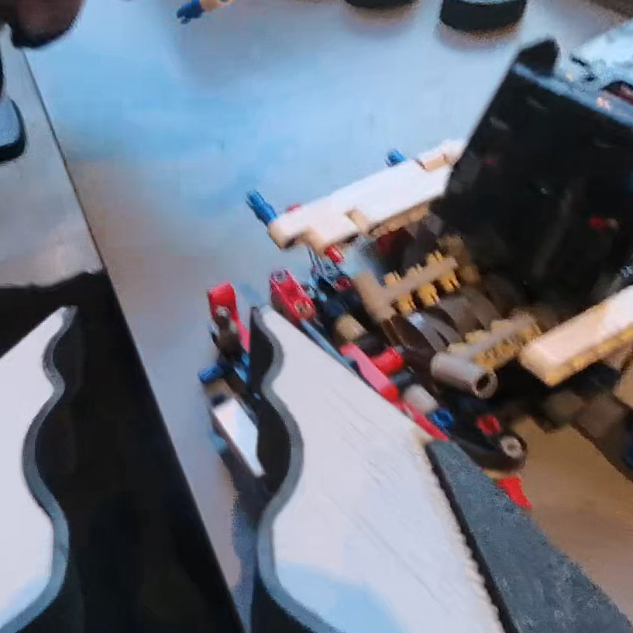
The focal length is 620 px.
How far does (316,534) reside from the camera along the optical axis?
0.08 meters

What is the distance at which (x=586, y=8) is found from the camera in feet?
1.25

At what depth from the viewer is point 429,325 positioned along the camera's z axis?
198 millimetres

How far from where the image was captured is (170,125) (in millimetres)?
322

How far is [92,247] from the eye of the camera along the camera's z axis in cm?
124.3

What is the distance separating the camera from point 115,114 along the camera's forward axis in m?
0.33

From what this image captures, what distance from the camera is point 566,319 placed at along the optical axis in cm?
19.5
